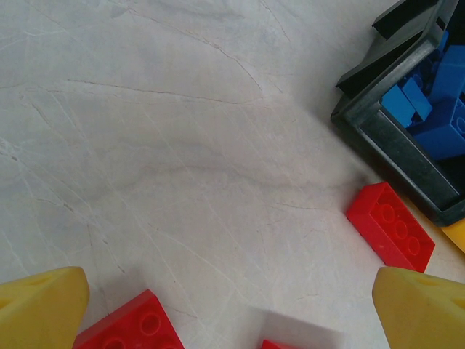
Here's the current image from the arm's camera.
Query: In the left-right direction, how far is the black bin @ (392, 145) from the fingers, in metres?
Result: right: 0.107 m
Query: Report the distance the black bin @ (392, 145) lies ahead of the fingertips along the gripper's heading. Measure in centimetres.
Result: 10.6 cm
